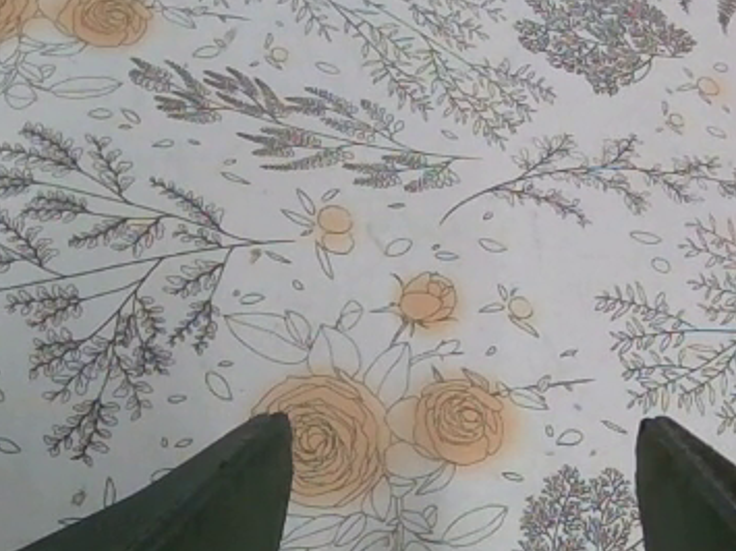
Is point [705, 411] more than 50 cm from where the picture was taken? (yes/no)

no

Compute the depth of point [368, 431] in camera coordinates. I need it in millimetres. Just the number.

249

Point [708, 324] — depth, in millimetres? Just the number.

283

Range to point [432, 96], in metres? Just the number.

0.31

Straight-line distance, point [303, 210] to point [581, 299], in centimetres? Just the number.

9

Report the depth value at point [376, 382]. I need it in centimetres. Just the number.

26

